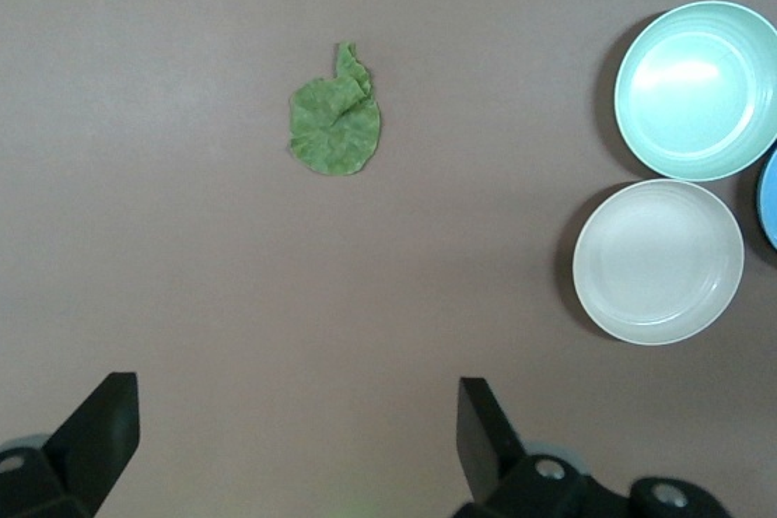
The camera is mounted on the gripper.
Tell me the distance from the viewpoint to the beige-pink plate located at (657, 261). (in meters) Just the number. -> 0.641
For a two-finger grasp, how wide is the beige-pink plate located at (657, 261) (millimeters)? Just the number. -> 193
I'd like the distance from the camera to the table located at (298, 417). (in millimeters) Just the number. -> 678
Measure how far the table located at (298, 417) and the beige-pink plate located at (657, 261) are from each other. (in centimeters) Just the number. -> 47.5
